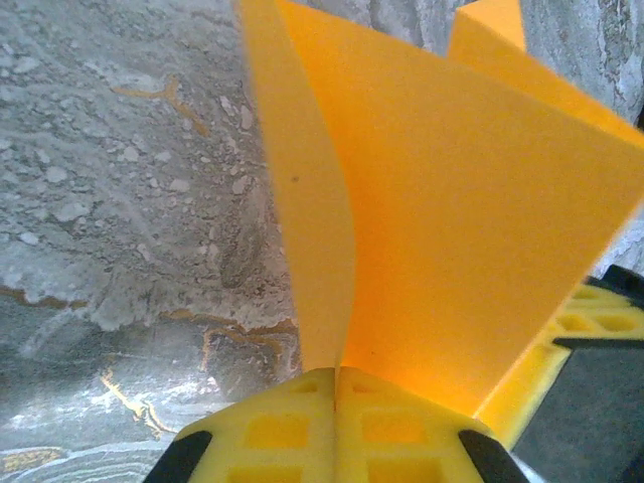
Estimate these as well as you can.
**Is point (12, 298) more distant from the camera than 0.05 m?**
Yes.

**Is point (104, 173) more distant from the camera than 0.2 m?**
No.

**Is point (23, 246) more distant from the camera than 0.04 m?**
Yes.

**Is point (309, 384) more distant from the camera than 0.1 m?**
No.

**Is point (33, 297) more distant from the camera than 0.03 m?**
Yes.

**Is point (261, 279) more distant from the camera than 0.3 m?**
No.

